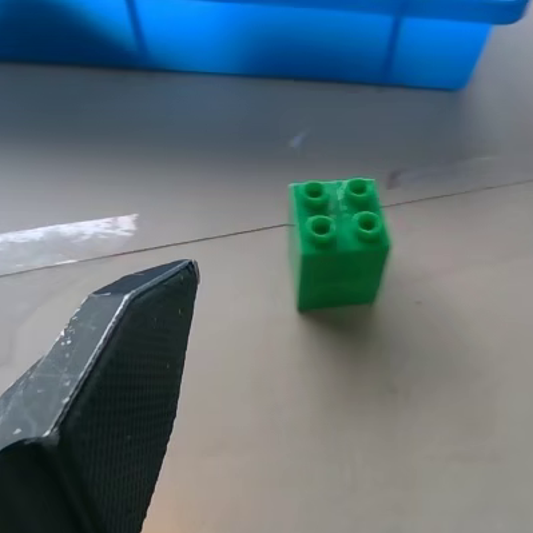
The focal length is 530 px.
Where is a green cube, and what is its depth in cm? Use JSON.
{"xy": [338, 233], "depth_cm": 18.1}
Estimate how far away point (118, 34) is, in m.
0.260
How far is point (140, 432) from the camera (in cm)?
7.5
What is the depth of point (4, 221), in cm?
21.9
